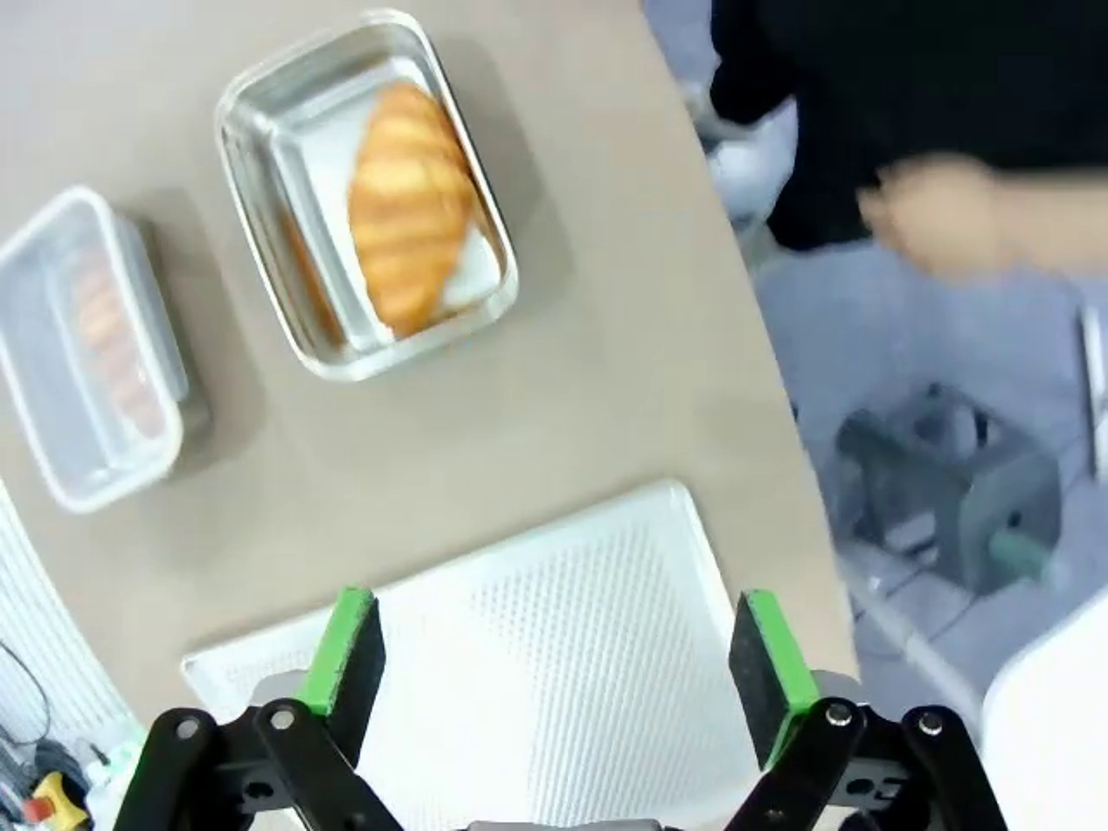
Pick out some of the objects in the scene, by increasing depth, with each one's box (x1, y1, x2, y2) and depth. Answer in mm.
croissant: [348, 83, 476, 336], 304 mm
metal tray: [216, 10, 518, 381], 333 mm
clear plastic container: [0, 187, 189, 512], 365 mm
white perforated tray: [182, 481, 758, 831], 422 mm
gray metal stool: [836, 384, 1061, 596], 894 mm

